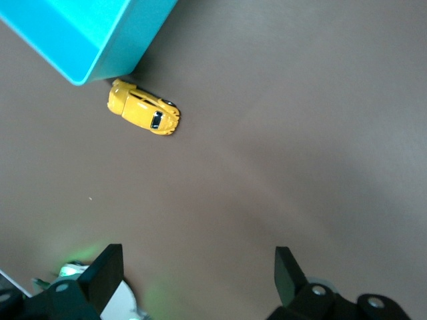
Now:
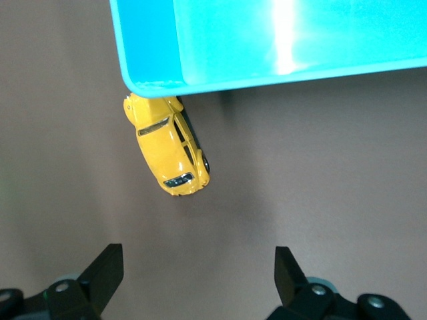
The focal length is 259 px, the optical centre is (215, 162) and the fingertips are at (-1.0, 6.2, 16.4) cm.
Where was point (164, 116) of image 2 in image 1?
[125, 95]
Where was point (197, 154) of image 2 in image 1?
[158, 100]
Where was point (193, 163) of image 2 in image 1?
[155, 105]
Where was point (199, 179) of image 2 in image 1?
[168, 112]
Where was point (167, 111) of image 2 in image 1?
[125, 92]
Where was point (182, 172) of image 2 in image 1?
[153, 113]
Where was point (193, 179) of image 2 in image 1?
[163, 114]
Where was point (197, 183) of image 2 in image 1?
[170, 116]
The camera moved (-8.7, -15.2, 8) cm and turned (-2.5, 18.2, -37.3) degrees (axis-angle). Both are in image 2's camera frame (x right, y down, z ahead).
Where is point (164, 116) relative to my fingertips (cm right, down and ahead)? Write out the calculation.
In image 1: (125, 95)
Lens distortion: small
Corrected for the turn = (125, 95) rotated by (2.5, -18.2, 37.3) degrees = (100, -3)
Shift in y = -3 - 116 = -119 px
Pixels from centre = -3 - 162 = -165 px
Depth = (focal length · move down - pixels from centre · move ahead) / shift = (259 · (-15.2) - (-165) · 8) / (-119) = (-3936.8 - (-1320)) / (-119) = -2616.8 / (-119) = 22.0 cm
Right of the camera = (x - centre x) · depth / focal length = (164 - 215) · 22.0 / 259 = -4.3 cm
Down from the camera = (y - centre y) · depth / focal length = (116 - 162) · 22.0 / 259 = -3.9 cm
Offset = (right, down, depth) - fingertips = (-4.3, -3.9, 22.0) - (-1.0, 6.2, 16.4) = (-3.3, -10.1, 5.6) cm
Between the fingers? no
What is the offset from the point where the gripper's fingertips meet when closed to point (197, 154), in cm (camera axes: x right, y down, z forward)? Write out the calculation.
In image 1: (158, 100)
Lens distortion: small
Corrected for the turn = (158, 100) rotated by (2.5, -18.2, 37.3) degrees = (129, 30)
Shift in y = 30 - 154 = -124 px
Pixels from centre = 30 - 162 = -132 px
Depth = (focal length · move down - pixels from centre · move ahead) / shift = (259 · (-15.2) - (-132) · 8) / (-124) = (-3936.8 - (-1056)) / (-124) = -2880.8 / (-124) = 23.2 cm
Right of the camera = (x - centre x) · depth / focal length = (197 - 215) · 23.2 / 259 = -1.6 cm
Down from the camera = (y - centre y) · depth / focal length = (154 - 162) · 23.2 / 259 = -0.7 cm
Offset = (right, down, depth) - fingertips = (-1.6, -0.7, 23.2) - (-1.0, 6.2, 16.4) = (-0.6, -6.9, 6.8) cm
Between the fingers? no
